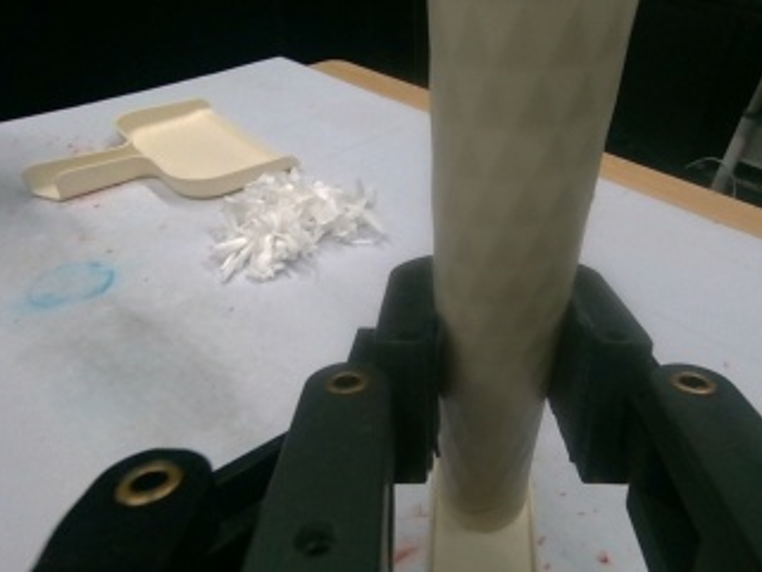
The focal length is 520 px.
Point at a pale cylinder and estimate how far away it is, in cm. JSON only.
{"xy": [529, 53], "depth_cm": 5.6}
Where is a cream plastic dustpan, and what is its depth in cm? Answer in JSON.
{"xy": [184, 148], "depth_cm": 48.6}
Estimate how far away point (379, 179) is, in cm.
46.3
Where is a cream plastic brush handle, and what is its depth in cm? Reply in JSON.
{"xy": [70, 177], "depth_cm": 40.7}
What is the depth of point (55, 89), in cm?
96.0
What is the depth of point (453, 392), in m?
0.10
